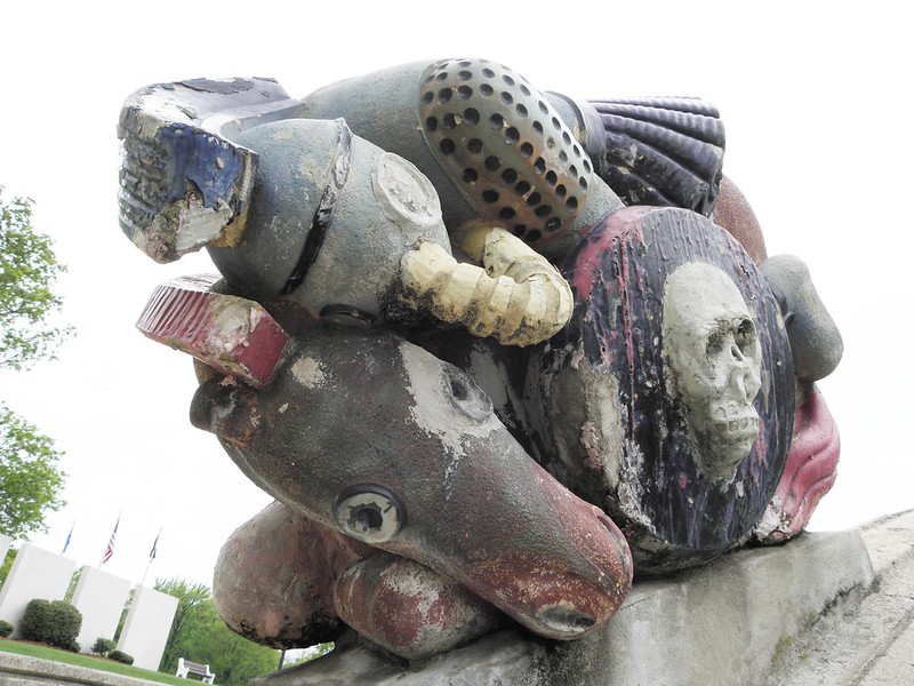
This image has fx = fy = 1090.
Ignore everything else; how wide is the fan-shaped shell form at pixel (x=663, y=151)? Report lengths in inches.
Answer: Around 16.0 in
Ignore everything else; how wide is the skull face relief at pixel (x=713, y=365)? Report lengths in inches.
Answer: Around 11.3 in
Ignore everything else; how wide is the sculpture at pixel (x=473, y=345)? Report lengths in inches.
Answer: Around 82.1 in
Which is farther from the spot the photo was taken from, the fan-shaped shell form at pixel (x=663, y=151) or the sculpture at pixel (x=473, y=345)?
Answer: The fan-shaped shell form
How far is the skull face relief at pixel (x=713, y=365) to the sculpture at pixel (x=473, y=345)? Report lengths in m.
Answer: Around 0.722 m
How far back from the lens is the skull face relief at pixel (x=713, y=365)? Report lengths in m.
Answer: Around 3.253 m
